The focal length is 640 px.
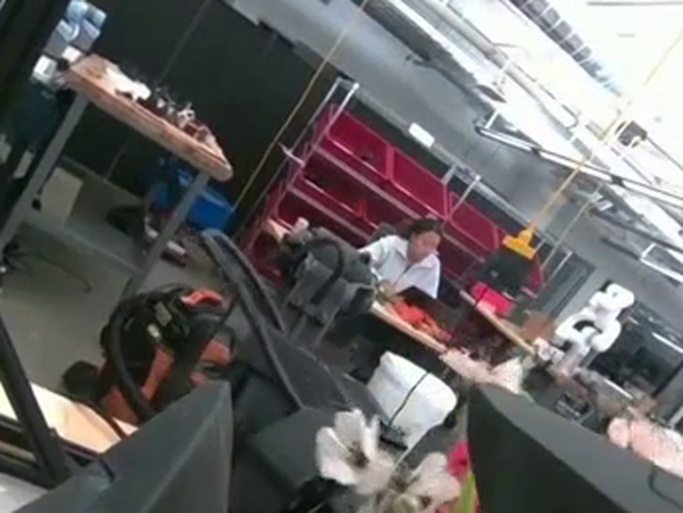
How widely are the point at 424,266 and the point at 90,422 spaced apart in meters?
3.12

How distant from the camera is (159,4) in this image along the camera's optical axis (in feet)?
13.78

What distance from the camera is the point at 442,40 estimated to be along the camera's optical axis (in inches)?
193.50

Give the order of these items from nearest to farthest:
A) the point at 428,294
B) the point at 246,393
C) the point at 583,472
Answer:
the point at 583,472
the point at 246,393
the point at 428,294

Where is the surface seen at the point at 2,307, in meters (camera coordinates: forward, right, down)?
(2.528, -1.407, 0.212)

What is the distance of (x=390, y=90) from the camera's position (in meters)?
4.98

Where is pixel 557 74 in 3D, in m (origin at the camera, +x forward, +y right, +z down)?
(5.030, 1.604, -1.360)

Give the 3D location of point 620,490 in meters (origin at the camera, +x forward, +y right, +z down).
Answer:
(0.069, 0.030, 0.025)

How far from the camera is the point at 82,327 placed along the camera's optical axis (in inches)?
110.47

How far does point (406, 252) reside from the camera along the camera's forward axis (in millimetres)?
3798

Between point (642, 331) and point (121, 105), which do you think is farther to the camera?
point (642, 331)

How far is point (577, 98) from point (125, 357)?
4146 millimetres

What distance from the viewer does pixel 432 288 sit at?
12.496ft

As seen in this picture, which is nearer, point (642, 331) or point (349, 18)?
point (349, 18)

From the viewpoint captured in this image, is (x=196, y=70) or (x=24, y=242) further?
(x=196, y=70)

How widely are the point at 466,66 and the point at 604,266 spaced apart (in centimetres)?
202.8

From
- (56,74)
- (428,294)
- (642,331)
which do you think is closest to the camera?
(56,74)

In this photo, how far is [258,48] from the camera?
4.44 meters

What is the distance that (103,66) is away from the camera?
2.92 metres

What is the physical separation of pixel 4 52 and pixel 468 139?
4.90 meters

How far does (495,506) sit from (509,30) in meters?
5.26

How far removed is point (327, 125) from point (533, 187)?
1.97 metres

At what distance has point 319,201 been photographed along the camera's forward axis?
14.133ft
